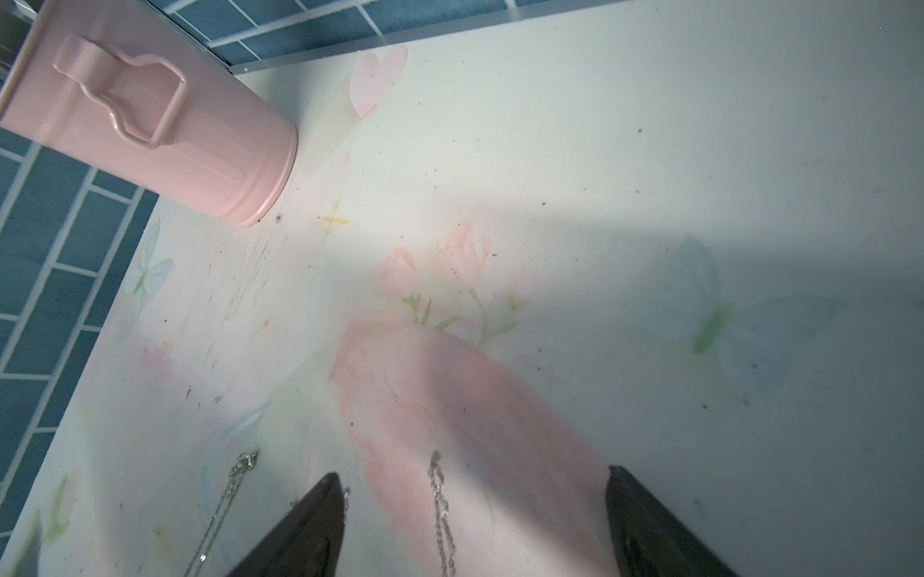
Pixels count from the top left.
Report the horizontal and vertical correction that brings the gripper in line with the pink cup at pixel (117,93).
(a) 17.5 centimetres right, then 10.2 centimetres up
(b) 17.5 centimetres left, then 10.2 centimetres down
(c) 17.5 centimetres right, then 10.2 centimetres down
(d) 17.5 centimetres left, then 10.2 centimetres up
d
